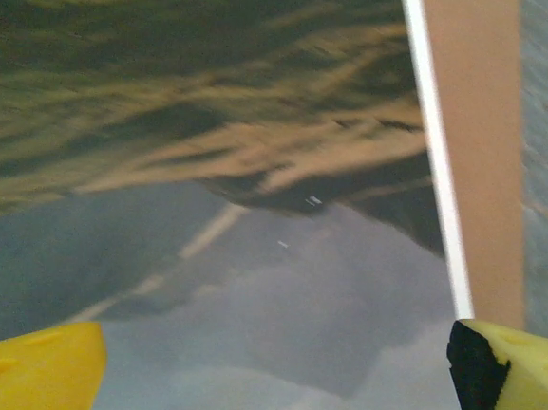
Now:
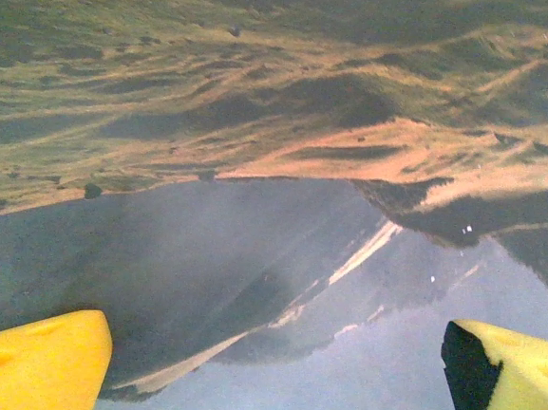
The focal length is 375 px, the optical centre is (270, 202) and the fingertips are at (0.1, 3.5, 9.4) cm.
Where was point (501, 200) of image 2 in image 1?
[349, 173]
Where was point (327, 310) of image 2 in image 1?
[182, 277]
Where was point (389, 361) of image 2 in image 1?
[249, 311]
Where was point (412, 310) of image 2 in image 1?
[266, 270]
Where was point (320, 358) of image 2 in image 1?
[182, 312]
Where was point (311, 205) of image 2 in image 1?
[162, 201]
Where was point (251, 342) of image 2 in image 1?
[122, 306]
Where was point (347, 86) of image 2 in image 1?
[180, 110]
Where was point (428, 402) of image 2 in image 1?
[294, 341]
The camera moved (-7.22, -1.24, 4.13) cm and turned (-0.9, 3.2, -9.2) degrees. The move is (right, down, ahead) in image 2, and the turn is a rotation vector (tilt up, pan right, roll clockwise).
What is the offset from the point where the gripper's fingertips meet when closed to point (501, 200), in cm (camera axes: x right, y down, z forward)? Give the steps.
In image 1: (349, 173)
Lens distortion: small
Corrected for the turn = (349, 173) rotated by (0.9, -3.2, 9.2) degrees = (332, 179)
Disparity in x = 332 - 501 = -169 px
Pixels from centre = 332 - 270 = 62 px
Depth = (focal length * move right - pixels from centre * move ahead) / disparity = (375 * (-7.22) - 62 * 4.13) / (-169) = (-2707.5 - 256.06) / (-169) = -2963.56 / (-169) = 17.5 cm
Right of the camera ~ 10.9 cm
Down from the camera ~ -0.1 cm
Offset = (right, down, depth) - fingertips = (10.9, -0.1, 17.5) - (0.1, 3.5, 9.4) = (10.8, -3.6, 8.1) cm
Between the fingers? no
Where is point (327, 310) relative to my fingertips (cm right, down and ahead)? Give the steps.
In image 1: (182, 277)
Lens distortion: small
Corrected for the turn = (182, 277) rotated by (0.9, -3.2, 9.2) degrees = (149, 255)
Disparity in x = 149 - 327 = -178 px
Pixels from centre = 149 - 270 = -121 px
Depth = (focal length * move right - pixels from centre * move ahead) / disparity = (375 * (-7.22) - (-121) * 4.13) / (-178) = (-2707.5 - (-499.73)) / (-178) = -2207.77 / (-178) = 12.4 cm
Right of the camera = (x - centre x) * depth / focal length = (327 - 270) * 12.4 / 375 = 1.9 cm
Down from the camera = (y - centre y) * depth / focal length = (310 - 202) * 12.4 / 375 = 3.6 cm
Offset = (right, down, depth) - fingertips = (1.9, 3.6, 12.4) - (0.1, 3.5, 9.4) = (1.8, 0.1, 3.0) cm
Between the fingers? no
